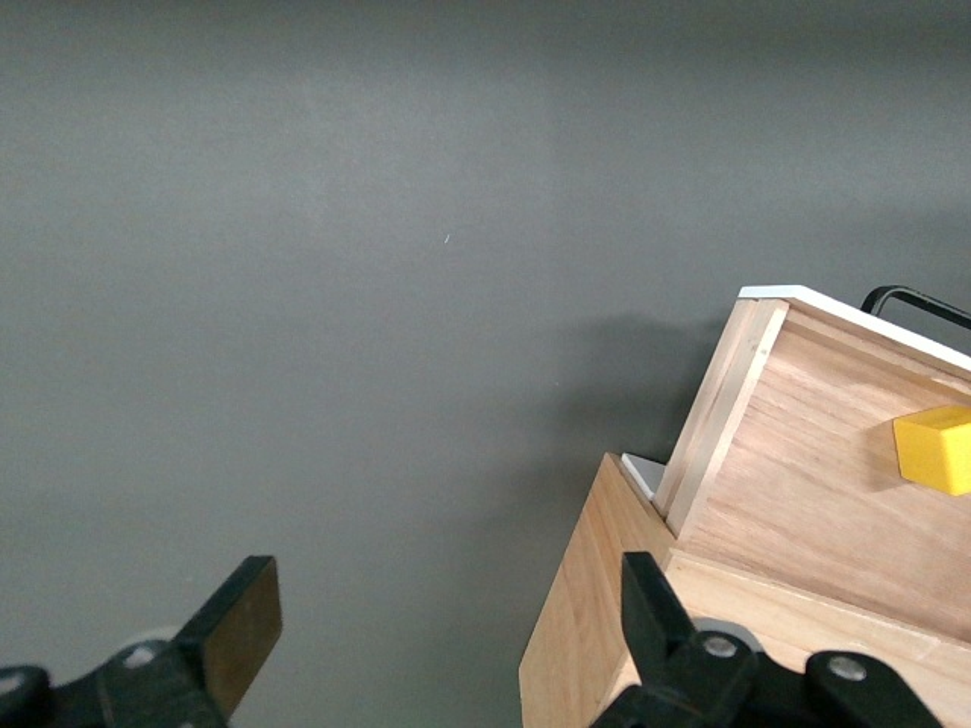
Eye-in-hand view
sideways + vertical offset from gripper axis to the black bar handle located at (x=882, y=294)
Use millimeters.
Go 289 mm right and 94 mm up.

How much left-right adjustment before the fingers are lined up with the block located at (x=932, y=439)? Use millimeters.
Close to 331 mm right.

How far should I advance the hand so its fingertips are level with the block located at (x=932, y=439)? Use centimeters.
Approximately 25.9 cm.

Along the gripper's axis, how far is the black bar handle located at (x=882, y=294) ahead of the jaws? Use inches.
Roughly 10.3 in ahead of the tips.

